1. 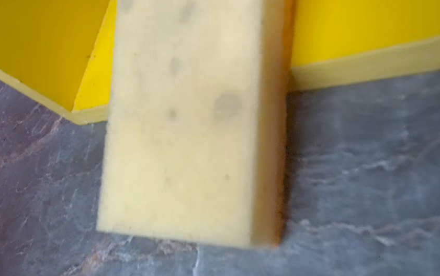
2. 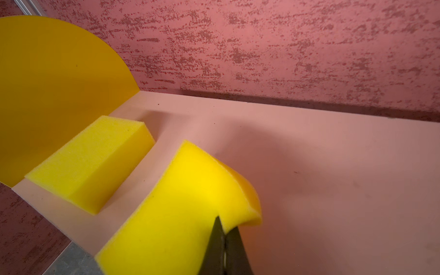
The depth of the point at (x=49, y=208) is 15.9 cm.
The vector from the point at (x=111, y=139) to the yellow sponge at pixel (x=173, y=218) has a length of 11.0 cm.
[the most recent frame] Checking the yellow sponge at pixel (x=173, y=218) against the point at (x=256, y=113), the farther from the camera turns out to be the point at (x=256, y=113).
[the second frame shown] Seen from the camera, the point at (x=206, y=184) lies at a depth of 10.1 cm.
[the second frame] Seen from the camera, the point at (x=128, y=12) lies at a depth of 31.6 cm.
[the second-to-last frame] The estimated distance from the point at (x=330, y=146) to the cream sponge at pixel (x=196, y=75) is 4.6 cm.
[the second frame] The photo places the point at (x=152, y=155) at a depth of 18.4 cm.
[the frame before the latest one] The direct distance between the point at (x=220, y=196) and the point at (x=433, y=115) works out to 6.0 cm.
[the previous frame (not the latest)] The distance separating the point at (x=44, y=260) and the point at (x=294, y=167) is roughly 14.4 cm.
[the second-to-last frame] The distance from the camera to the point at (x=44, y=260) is 17.7 cm.
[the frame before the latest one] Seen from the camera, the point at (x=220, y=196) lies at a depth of 9.8 cm.
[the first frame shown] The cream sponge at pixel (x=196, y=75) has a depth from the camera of 11.4 cm.
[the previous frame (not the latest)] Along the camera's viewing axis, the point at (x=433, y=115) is 9.9 cm out.
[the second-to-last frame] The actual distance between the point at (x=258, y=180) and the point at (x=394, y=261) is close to 3.9 cm.
